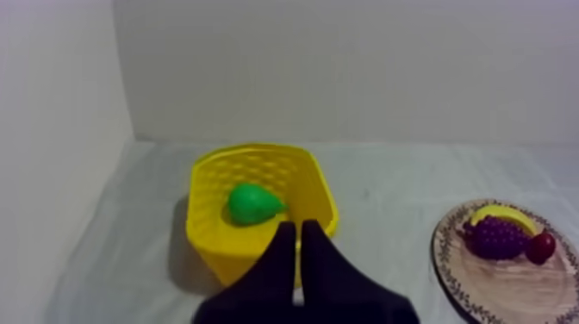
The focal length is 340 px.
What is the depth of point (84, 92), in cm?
52.9
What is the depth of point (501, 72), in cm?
69.5
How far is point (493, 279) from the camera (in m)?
0.441
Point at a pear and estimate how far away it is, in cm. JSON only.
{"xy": [254, 203], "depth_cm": 53.4}
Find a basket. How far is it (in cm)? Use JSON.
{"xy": [278, 166], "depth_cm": 57.3}
